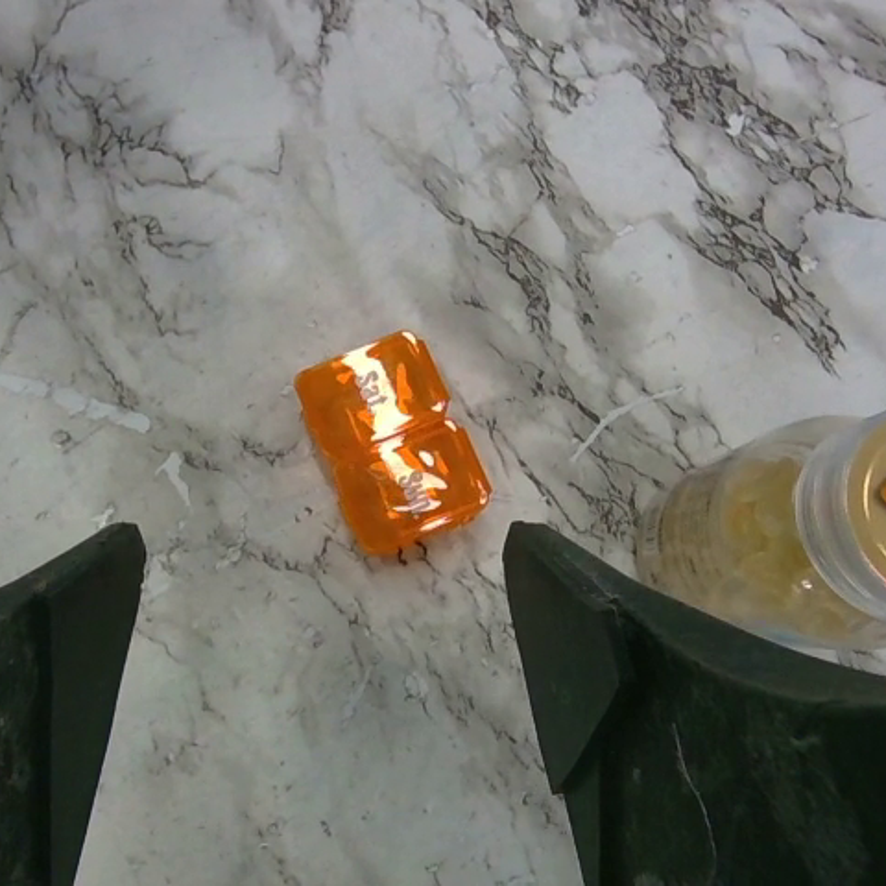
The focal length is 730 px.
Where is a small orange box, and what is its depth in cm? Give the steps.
Position in the image: (408, 469)
Endpoints: (353, 351), (431, 532)
Apparent size = √((431 - 353)² + (532 - 351)²) = 197 px
Real size ≈ 5.6 cm
Depth = focal length · real size / apparent size = 730 · 5.6 / 197 = 20.8 cm
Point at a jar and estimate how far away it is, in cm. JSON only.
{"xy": [805, 539], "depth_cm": 13.6}
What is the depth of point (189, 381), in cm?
23.5
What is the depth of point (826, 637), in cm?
14.9
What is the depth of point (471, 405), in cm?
22.8
